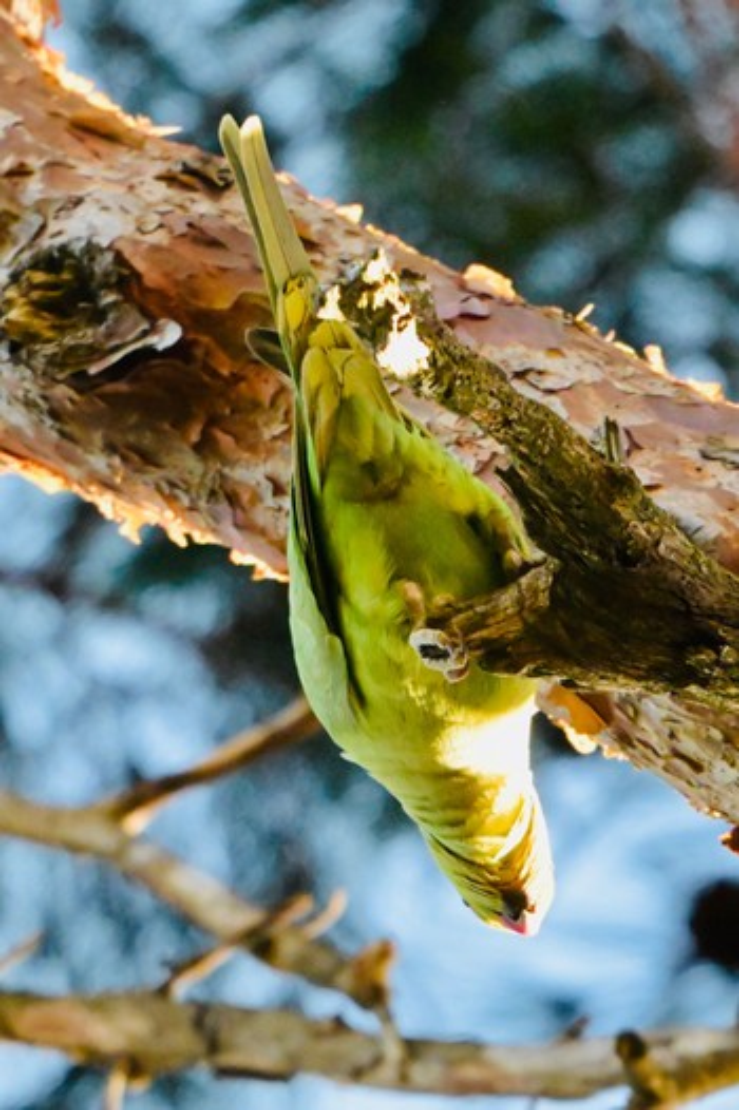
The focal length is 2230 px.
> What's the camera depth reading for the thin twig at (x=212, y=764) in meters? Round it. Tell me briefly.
Roughly 1.08 metres.
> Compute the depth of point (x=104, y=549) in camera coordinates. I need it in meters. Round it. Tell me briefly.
Maybe 1.23 metres.
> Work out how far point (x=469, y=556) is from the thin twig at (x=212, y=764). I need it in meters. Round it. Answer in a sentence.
My estimate is 0.39 metres.
